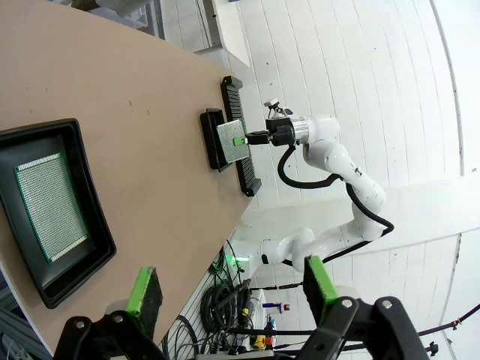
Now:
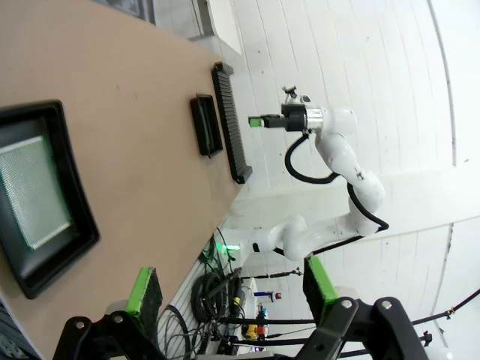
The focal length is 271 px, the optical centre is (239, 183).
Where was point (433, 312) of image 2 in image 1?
[441, 322]
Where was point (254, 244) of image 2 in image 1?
[263, 255]
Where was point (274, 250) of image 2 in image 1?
[283, 261]
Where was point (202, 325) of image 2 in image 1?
[211, 335]
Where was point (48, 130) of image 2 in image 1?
[65, 147]
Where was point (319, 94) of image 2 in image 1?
[327, 104]
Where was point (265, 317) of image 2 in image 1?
[273, 328]
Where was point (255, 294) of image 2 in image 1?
[263, 305]
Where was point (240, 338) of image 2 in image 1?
[248, 348]
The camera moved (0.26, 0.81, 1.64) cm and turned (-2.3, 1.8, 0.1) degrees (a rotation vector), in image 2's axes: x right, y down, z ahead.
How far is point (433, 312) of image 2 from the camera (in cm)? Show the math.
Match in image 1: (441, 322)
Lens distortion: too large to triangulate
Depth: about 228.2 cm
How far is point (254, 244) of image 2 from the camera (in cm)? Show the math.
Match in image 1: (263, 255)
Lens distortion: small
Without the rotation = (263, 255) rotated by (2.3, -1.8, -0.1) degrees = (254, 243)
Disparity in y = 243 - 244 = -1 px, too small to triangulate
Depth: about 118.7 cm
